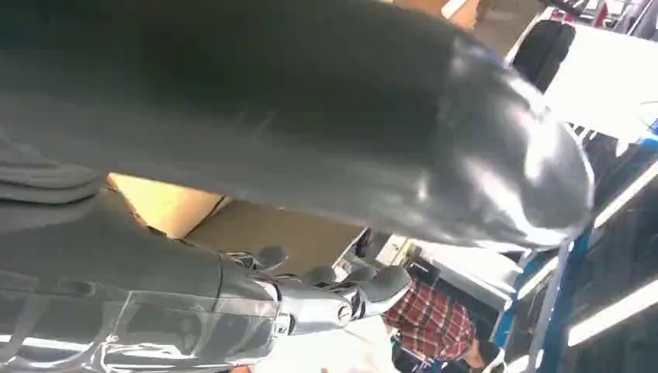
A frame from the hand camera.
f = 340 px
**i need the depth for the spot at pixel (271, 228)
Give it in m. Just the number.**
0.482

**Between the spot at pixel (309, 248) and the spot at pixel (211, 214), how much farther out is the latter in m? Just the number.**
0.122

**Is the spot at pixel (352, 241) in excess of 0.26 m from the lens?**
Yes

**What's the difference between how far the spot at pixel (202, 225) is and how far the spot at pixel (335, 256) is from the camera in m? Just the number.**
0.128

**What's the length of the vector from the spot at pixel (309, 248) to the spot at pixel (267, 218) in m? Just the number.**
0.104

**Find the distance between the spot at pixel (267, 218) and the camera. Give it in m. Just the number.**
0.501

